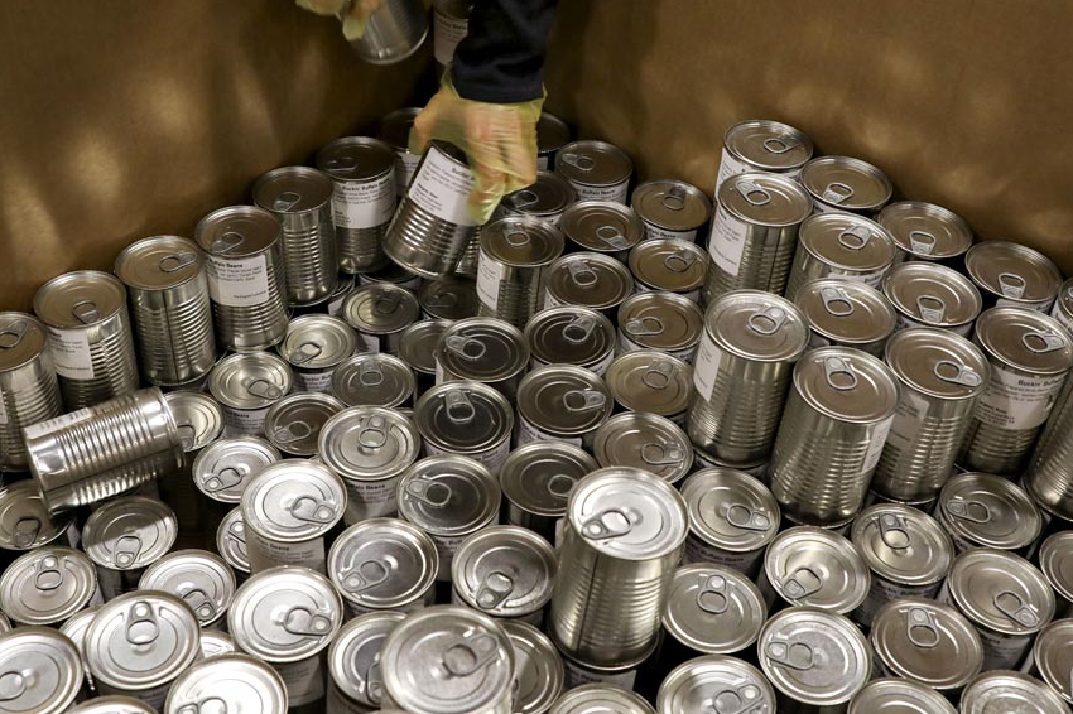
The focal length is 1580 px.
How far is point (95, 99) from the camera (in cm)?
107.9
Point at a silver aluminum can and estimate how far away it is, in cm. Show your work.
Location: (616, 565)
Edge pixels: (595, 665), (638, 469)
Size in pixels = sqrt((638 - 595)**2 + (665 - 469)**2) = 201 px
Physical size ~ 11.5 cm
Distance = focal length * physical size / size in pixels = 1580 * 11.5 / 201 = 90.4 cm
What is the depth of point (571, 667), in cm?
94.7
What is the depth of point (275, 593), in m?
0.96
